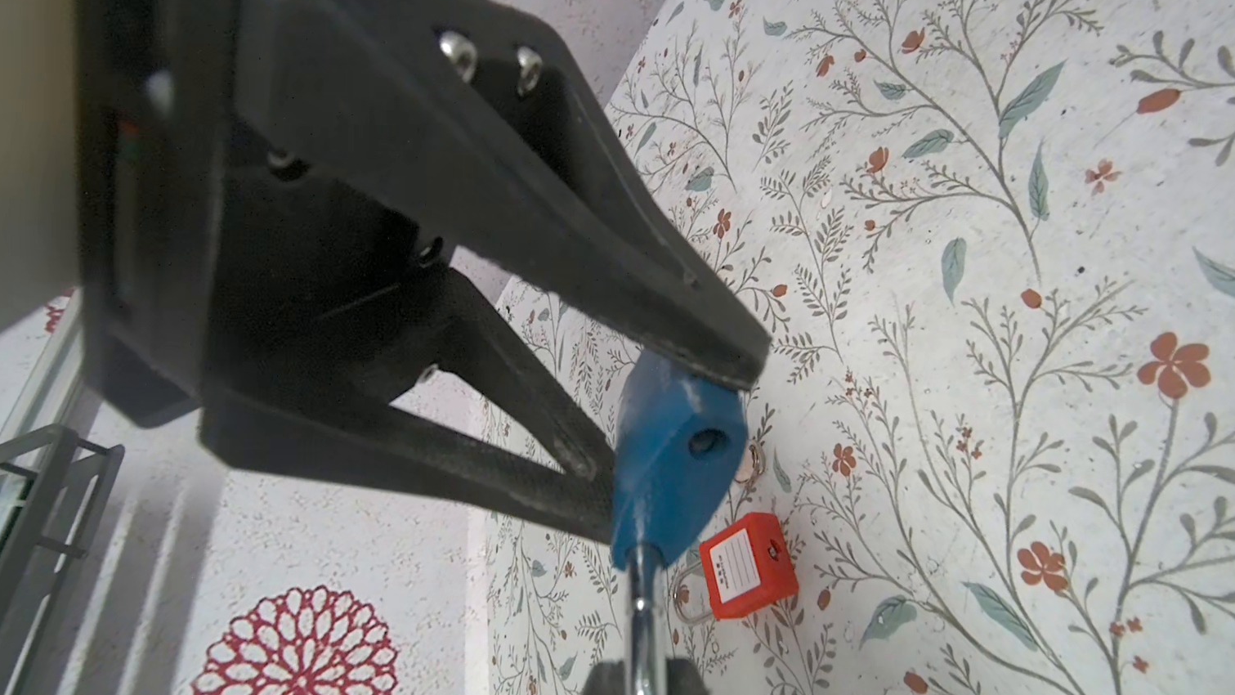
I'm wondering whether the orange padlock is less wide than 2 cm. no
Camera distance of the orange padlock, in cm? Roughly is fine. 27
